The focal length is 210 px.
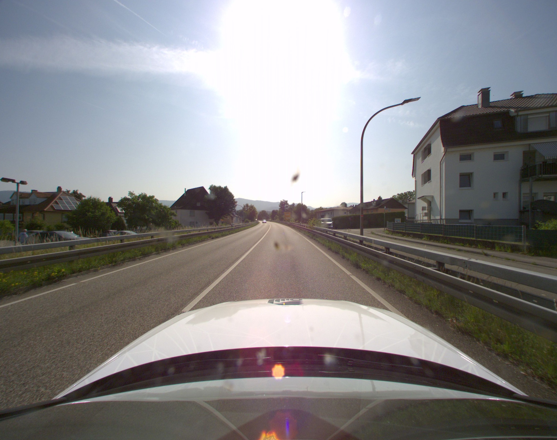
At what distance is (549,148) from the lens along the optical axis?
1498 centimetres

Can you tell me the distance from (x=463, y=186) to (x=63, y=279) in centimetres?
2517

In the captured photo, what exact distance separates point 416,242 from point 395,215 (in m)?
26.0

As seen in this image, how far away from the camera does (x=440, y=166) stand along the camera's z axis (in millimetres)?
19256

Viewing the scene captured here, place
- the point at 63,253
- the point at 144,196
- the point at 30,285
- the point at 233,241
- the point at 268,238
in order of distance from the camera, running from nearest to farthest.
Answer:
the point at 30,285
the point at 63,253
the point at 233,241
the point at 268,238
the point at 144,196

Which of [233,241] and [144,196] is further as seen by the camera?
[144,196]

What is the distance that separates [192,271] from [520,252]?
15.0 meters

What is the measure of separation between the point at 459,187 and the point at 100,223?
171 feet

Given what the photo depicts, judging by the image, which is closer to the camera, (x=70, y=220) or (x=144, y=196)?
(x=144, y=196)

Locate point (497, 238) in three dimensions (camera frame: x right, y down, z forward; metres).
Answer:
(12.14, 1.01, 11.44)

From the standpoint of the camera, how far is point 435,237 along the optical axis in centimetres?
1600

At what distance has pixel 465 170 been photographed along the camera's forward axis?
17485 millimetres

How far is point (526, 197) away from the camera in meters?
16.4

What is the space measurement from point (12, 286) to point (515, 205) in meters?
27.4

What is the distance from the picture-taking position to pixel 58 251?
21.5 ft

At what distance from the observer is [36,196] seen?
39.2 metres

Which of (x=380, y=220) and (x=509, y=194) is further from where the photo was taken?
(x=380, y=220)

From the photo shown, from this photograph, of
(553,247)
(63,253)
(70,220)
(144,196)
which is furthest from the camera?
(70,220)

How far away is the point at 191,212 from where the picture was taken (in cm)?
5769

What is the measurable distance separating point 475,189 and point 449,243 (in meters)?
6.69

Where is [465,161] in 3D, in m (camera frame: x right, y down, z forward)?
(15.82, -4.89, 17.51)

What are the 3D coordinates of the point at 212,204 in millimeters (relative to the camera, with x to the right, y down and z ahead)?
(-17831, -4159, 56940)

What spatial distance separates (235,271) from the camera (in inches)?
248
